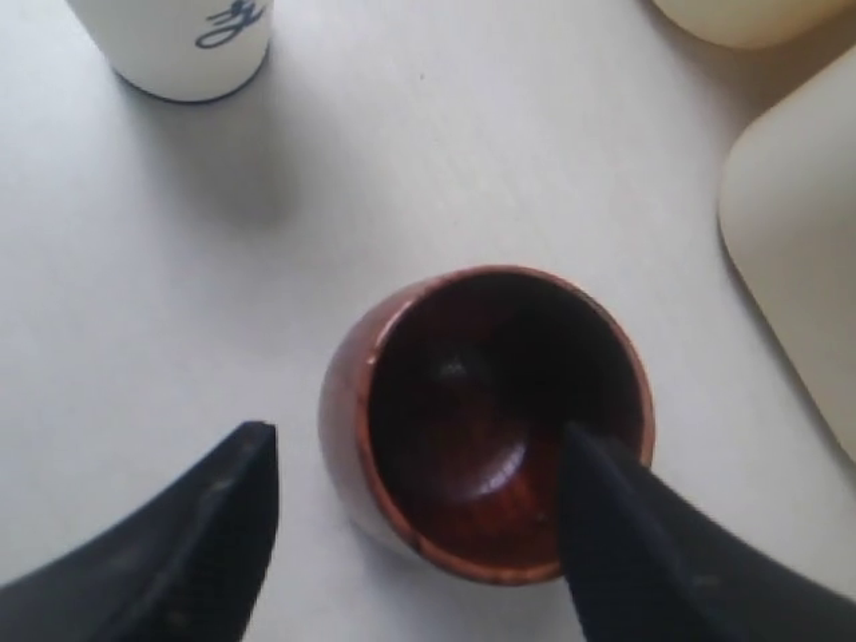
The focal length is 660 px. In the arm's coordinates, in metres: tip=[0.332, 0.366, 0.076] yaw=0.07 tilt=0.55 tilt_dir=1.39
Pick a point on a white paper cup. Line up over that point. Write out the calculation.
White paper cup: at (182, 50)
Going straight down, the gripper lands at: (380, 445)
Gap right in the picture ≈ -0.059 m
Gap up in the picture ≈ 0.104 m
Picture right, in the arm's axes = (cos(yaw), sin(yaw)) = (cos(0.07), sin(0.07)) = (0.998, 0.070)
Picture up, in the arm's axes = (-sin(yaw), cos(yaw)) = (-0.070, 0.998)
Move = gap right × picture right + gap up × picture up = -0.059 × (0.998, 0.070) + 0.104 × (-0.070, 0.998) = (-0.066, 0.100) m
Goal = tip + move = (0.332, 0.366) + (-0.066, 0.100) = (0.266, 0.466) m
Length of the move = √((-0.066)² + 0.100²) = 0.120 m
Lined up already (within 0.02 m)? 0.120 ≥ 0.02, so no
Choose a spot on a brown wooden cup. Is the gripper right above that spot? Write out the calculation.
Brown wooden cup: at (456, 384)
Going straight down, the gripper lands at: (380, 445)
Gap right in the picture ≈ 0.021 m
Gap up in the picture ≈ 0.018 m
Picture right, in the arm's axes = (cos(yaw), sin(yaw)) = (cos(0.07), sin(0.07)) = (0.998, 0.070)
Picture up, in the arm's axes = (-sin(yaw), cos(yaw)) = (-0.070, 0.998)
Move = gap right × picture right + gap up × picture up = 0.021 × (0.998, 0.070) + 0.018 × (-0.070, 0.998) = (0.020, 0.019) m
Goal = tip + move = (0.332, 0.366) + (0.020, 0.019) = (0.352, 0.385) m
Length of the move = √(0.020² + 0.019²) = 0.028 m
Lined up (within 0.02 m)? 0.028 ≥ 0.02, so no
